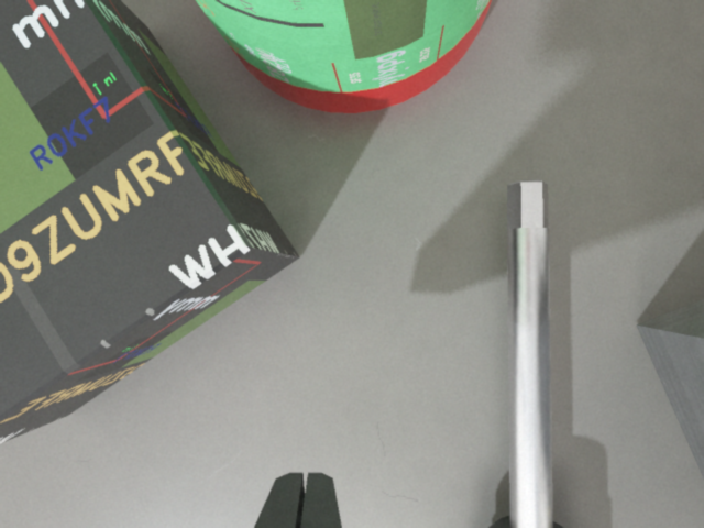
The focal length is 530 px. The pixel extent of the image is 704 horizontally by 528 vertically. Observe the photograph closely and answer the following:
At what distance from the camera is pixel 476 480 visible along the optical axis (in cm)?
12.3

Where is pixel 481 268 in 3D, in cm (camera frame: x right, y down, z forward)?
(3.1, 0.1, 12.4)

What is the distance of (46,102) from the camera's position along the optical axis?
0.292 feet

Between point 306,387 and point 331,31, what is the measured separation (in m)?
0.080

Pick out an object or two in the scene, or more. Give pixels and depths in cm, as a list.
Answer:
- box [109, 208]: 8.8 cm

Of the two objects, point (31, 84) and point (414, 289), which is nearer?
point (31, 84)

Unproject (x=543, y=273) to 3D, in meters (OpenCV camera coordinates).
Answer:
(0.040, 0.002, 0.108)

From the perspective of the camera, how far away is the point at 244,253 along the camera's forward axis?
0.283 ft

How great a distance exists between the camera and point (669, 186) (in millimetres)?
121

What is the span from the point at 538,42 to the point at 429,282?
0.062 meters

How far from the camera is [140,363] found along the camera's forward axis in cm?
12.5

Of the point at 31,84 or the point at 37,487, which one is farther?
the point at 37,487

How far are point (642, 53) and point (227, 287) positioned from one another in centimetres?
10.8

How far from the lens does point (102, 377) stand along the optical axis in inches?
4.40

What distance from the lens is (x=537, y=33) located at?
0.124 m

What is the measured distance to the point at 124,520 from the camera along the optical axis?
13.0 centimetres

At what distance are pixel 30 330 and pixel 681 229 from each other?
0.135 m
